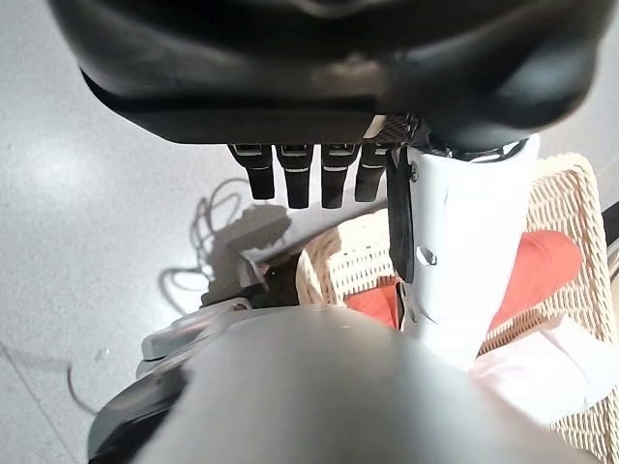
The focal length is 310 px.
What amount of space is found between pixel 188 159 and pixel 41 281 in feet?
0.969

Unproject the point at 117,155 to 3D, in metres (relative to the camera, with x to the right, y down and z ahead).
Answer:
(-0.334, -0.120, 0.522)

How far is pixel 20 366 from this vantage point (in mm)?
478

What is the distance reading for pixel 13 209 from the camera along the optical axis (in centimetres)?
48.0

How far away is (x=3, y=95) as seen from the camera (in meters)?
0.477

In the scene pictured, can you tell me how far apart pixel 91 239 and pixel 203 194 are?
0.616ft

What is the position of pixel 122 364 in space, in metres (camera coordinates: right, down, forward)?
(-0.321, 0.226, 0.514)

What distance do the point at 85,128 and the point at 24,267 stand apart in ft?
0.778

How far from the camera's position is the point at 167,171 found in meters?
0.544

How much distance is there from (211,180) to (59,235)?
0.814 feet

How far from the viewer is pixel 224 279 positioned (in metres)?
0.567

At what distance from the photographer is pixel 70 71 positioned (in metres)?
0.501

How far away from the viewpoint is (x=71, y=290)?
0.498 metres

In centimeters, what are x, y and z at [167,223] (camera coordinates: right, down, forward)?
(-26.0, -0.6, 54.3)

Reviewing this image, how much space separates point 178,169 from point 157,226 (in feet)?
0.345

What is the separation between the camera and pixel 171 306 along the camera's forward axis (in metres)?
0.539

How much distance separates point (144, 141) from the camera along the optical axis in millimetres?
533

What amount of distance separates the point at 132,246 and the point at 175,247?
0.220 feet
